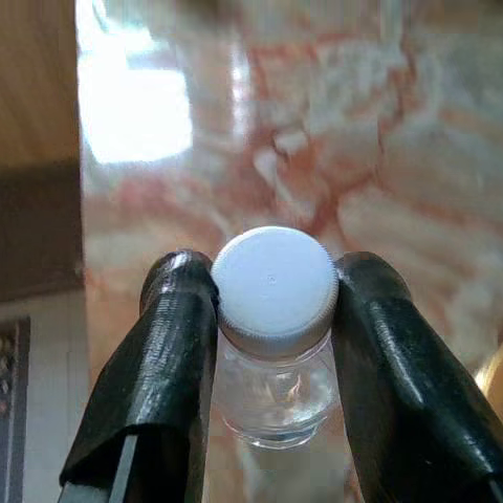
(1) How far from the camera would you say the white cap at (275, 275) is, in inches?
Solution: 3.7 in.
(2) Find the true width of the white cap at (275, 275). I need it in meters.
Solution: 0.026 m.
